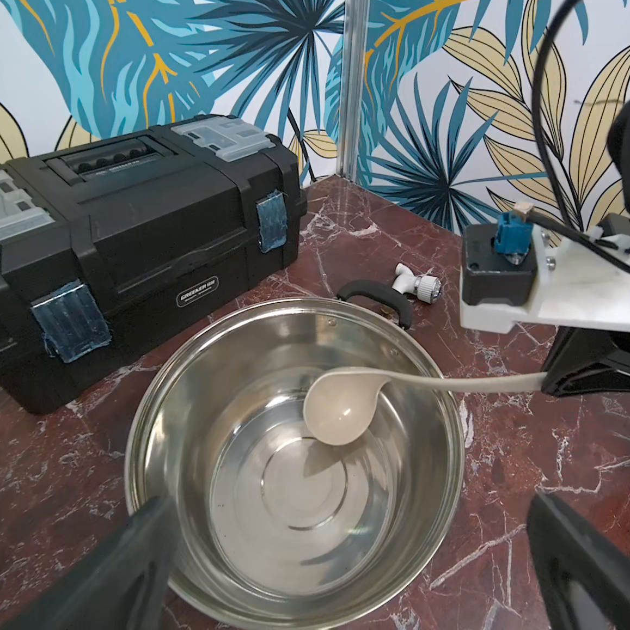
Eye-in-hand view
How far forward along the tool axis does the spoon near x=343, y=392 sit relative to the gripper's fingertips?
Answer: 0.241 m
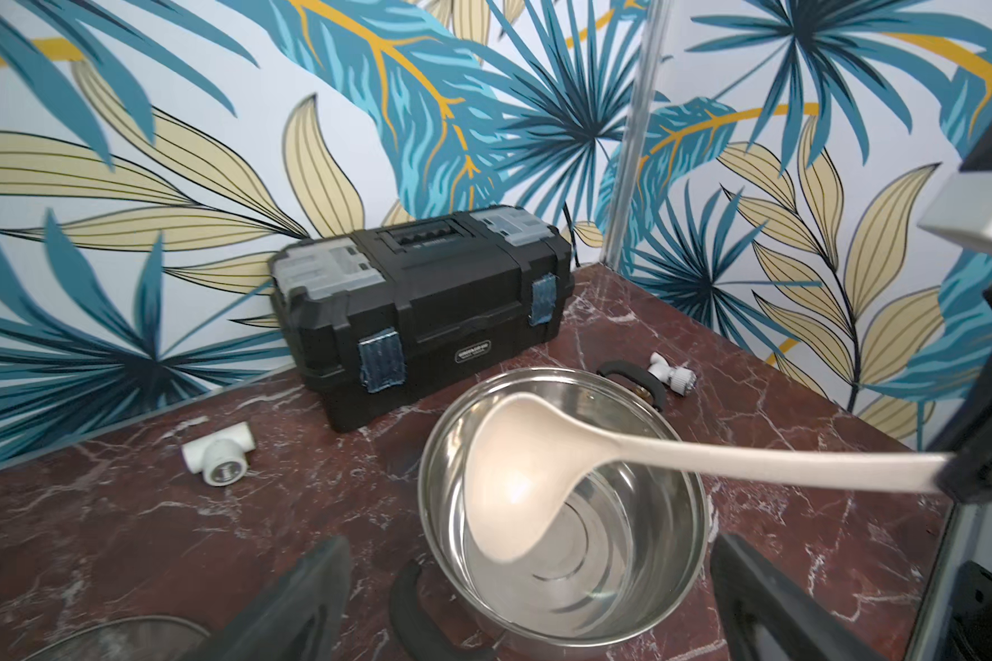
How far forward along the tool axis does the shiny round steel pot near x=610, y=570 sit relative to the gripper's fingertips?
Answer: 0.189 m
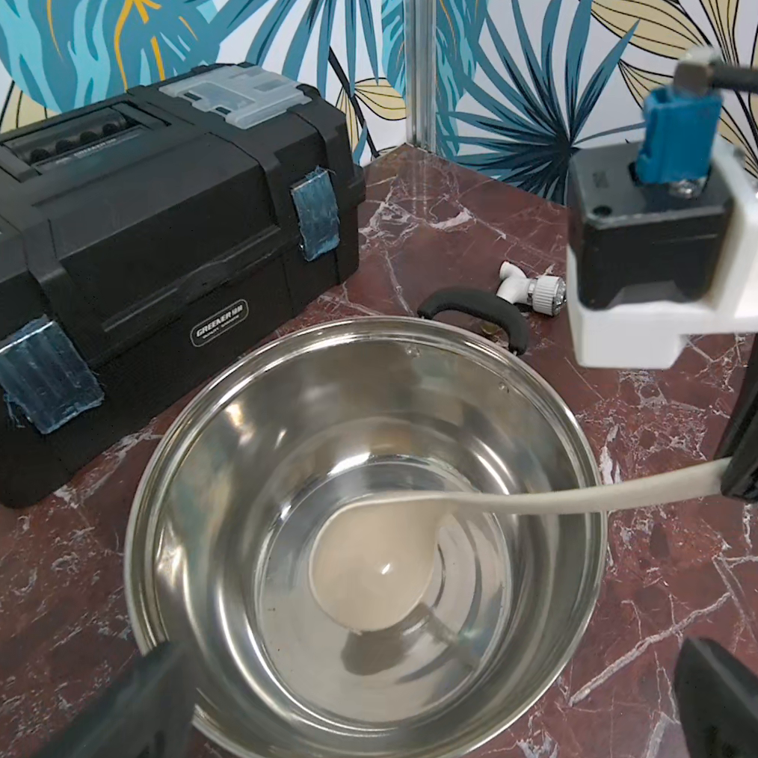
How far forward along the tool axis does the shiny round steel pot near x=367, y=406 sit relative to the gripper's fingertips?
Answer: 0.283 m
